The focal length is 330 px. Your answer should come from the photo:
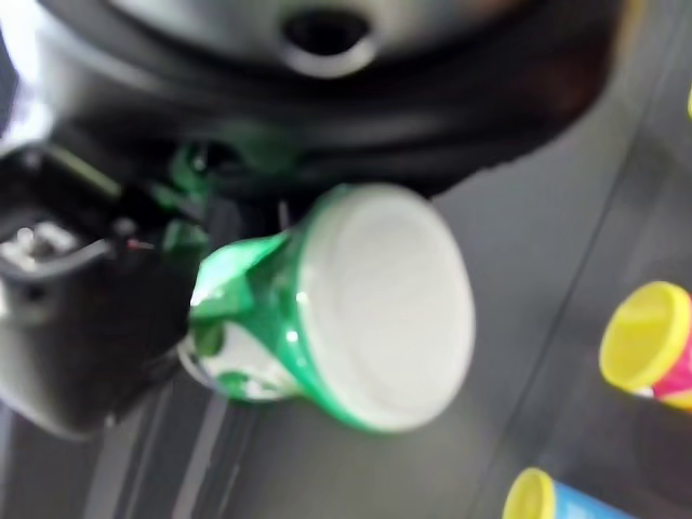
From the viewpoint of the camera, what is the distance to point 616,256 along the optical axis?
28.1 cm

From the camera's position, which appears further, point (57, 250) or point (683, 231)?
point (683, 231)

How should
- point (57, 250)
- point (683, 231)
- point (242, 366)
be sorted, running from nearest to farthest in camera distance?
point (57, 250), point (242, 366), point (683, 231)

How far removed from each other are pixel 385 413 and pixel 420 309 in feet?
0.069

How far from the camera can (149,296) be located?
65 millimetres

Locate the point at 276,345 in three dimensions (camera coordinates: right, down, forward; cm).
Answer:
(-1.4, 1.5, 6.8)

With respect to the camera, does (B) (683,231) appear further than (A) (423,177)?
Yes

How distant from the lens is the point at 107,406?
0.067m

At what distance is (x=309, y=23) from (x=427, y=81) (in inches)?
0.71

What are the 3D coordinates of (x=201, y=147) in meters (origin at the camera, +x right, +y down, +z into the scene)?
(-0.024, -0.021, 0.054)

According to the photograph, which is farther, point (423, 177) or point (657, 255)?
point (657, 255)

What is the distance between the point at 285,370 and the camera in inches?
2.79

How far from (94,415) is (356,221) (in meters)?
0.066

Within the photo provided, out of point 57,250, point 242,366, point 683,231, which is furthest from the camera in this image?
point 683,231

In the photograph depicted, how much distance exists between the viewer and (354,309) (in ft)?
0.201

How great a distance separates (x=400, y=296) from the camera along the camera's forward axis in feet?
0.215

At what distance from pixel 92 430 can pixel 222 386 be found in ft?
0.087

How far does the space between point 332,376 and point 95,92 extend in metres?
0.056

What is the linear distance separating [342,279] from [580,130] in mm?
343

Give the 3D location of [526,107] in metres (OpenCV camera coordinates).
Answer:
(0.028, -0.025, 0.051)

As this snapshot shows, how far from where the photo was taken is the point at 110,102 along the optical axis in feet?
0.151

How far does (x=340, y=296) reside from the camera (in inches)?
2.38

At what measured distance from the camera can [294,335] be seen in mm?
61
